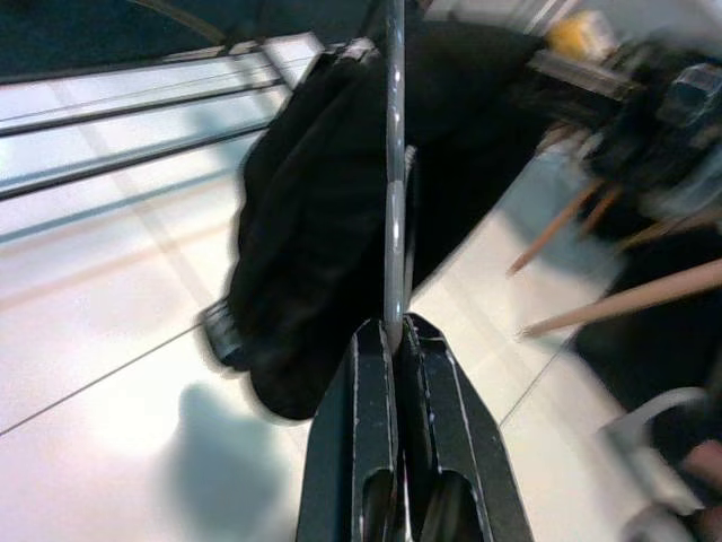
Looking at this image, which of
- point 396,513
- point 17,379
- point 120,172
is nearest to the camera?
point 396,513

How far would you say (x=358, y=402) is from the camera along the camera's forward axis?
7.2 centimetres

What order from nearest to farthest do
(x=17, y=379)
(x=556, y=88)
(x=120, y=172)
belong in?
(x=556, y=88), (x=17, y=379), (x=120, y=172)

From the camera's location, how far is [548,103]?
219 millimetres

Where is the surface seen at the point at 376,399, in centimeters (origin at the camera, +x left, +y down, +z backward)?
(-0.2, 2.1, -7.3)

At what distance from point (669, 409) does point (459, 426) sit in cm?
118.4

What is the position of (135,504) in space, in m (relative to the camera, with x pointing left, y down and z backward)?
(0.358, 0.372, -0.719)

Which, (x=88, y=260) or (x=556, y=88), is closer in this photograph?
(x=556, y=88)

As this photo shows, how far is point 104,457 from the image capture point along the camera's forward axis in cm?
72.5

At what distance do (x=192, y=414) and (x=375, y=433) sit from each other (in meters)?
0.832

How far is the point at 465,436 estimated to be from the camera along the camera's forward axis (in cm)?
6.9

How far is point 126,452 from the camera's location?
2.433ft

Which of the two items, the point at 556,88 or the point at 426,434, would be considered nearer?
the point at 426,434

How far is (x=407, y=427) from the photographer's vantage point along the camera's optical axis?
0.075 metres

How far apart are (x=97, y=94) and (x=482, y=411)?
1121mm

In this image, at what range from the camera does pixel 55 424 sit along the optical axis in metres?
0.715

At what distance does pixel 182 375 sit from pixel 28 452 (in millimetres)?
240

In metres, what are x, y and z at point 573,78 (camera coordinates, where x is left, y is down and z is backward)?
(-0.099, -0.089, -0.211)

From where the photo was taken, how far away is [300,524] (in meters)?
0.063

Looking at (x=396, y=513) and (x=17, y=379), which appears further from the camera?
(x=17, y=379)

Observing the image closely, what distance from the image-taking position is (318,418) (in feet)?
0.249

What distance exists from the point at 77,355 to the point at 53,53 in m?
0.639

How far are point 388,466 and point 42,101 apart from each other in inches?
43.42
